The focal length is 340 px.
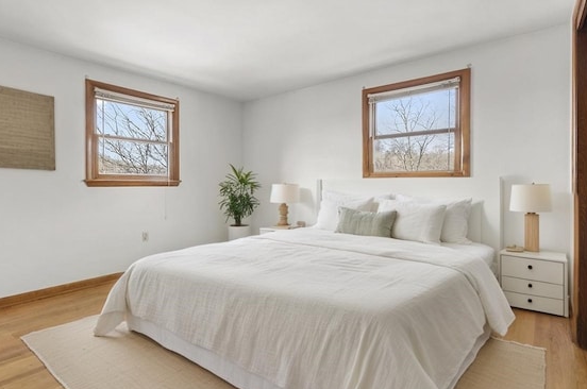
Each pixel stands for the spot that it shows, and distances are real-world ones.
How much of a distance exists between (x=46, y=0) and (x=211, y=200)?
3.10 m

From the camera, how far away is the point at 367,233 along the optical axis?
324cm

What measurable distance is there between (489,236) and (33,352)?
12.5 ft

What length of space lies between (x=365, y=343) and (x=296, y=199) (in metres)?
3.20

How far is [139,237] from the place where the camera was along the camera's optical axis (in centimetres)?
407

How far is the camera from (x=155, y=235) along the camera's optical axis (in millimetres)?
4239

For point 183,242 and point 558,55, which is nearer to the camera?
point 558,55

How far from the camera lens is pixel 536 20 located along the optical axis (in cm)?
291

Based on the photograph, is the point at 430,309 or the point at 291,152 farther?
the point at 291,152

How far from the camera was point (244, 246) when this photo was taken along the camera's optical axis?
2776 mm

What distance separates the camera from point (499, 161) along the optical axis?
3.31 metres

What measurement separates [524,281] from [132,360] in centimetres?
305

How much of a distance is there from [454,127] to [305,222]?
7.21 ft

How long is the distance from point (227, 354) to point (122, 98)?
3.37 m

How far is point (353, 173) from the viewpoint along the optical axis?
168 inches

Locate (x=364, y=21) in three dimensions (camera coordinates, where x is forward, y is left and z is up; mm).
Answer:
(2811, -591, 1456)

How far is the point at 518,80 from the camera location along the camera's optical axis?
10.5ft

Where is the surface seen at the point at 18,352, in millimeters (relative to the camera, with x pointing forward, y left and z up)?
(2175, 1826, -1047)

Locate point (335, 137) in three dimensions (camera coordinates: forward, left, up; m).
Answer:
(4.42, -0.54, 0.75)

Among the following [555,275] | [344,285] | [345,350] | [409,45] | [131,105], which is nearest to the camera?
[345,350]

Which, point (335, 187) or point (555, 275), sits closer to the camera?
point (555, 275)

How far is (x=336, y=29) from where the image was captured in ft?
9.63

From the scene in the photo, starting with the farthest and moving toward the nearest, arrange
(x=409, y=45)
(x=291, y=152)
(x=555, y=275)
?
(x=291, y=152) → (x=409, y=45) → (x=555, y=275)
